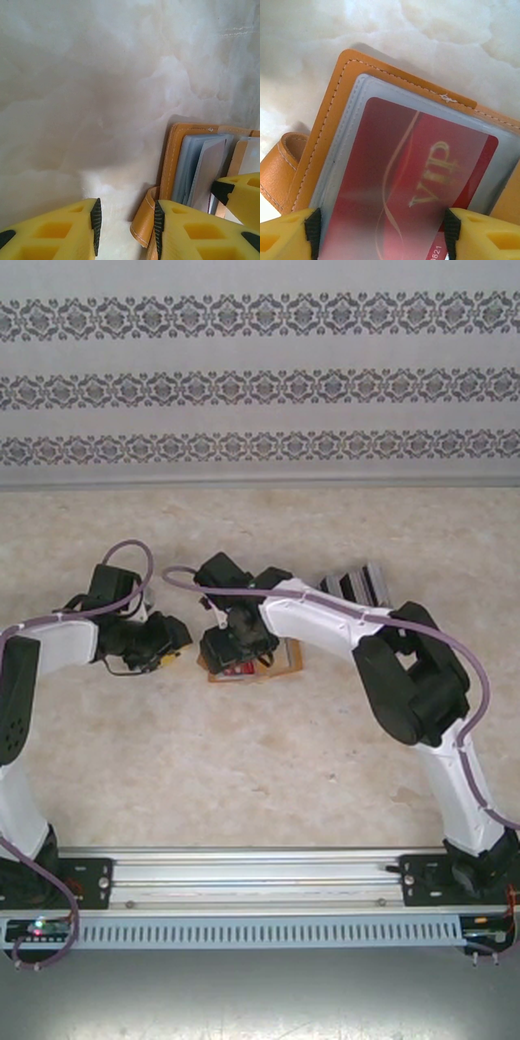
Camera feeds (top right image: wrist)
How far is the red credit card at x=399, y=184 from me, looking through this camera? (in mm) Roughly is fine.
=> 84
Sideways move to line up with the card holder at x=329, y=122, please. (in mm) Roughly is fine. Use signs: + is right.
=> -21
In the gripper's frame of reference, is the red credit card at x=399, y=184 up or down from the jaws' axis, and how much? (in mm) Roughly is fine. Positive means up.
=> 20
Exercise: find the lateral displacement from the fingertips to the red credit card at x=399, y=184. (in mm) Roughly is fine. Count right as positive.
=> 6
